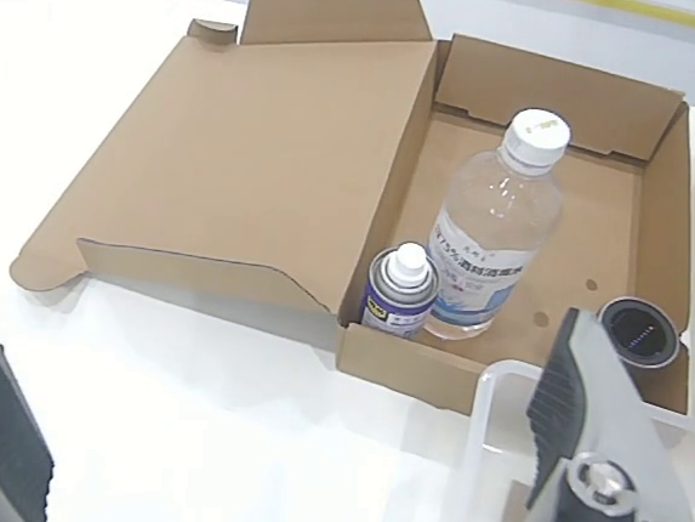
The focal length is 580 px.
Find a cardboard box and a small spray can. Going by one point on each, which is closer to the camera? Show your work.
Cardboard box: at (261, 168), depth ≈ 47.0 cm
Small spray can: at (402, 279), depth ≈ 33.9 cm
Depths: 33.9 < 47.0
Closer to the camera: small spray can
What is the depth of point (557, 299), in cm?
45.1
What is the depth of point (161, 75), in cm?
58.6
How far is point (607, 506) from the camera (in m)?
0.08
